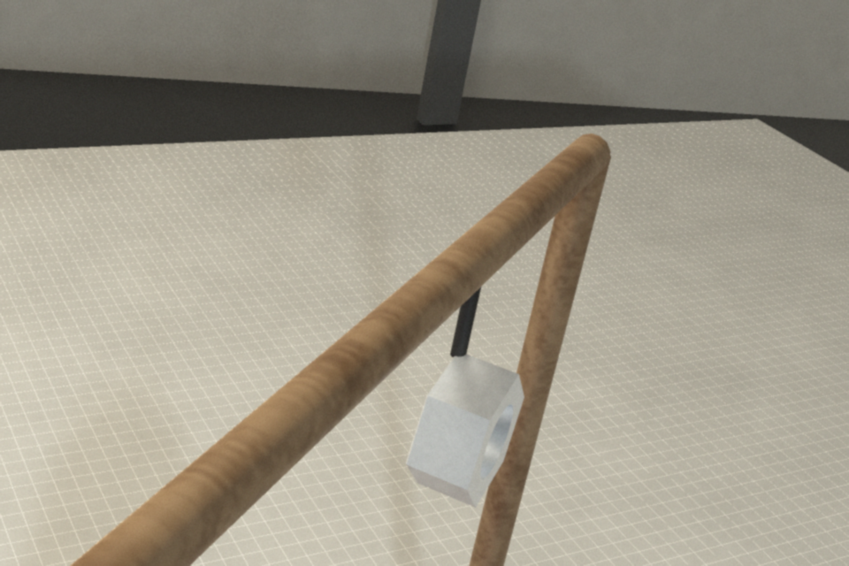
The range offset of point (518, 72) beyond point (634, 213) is 94.9 inches.
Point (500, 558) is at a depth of 14.1 inches.
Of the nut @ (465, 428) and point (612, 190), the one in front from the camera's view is the nut @ (465, 428).
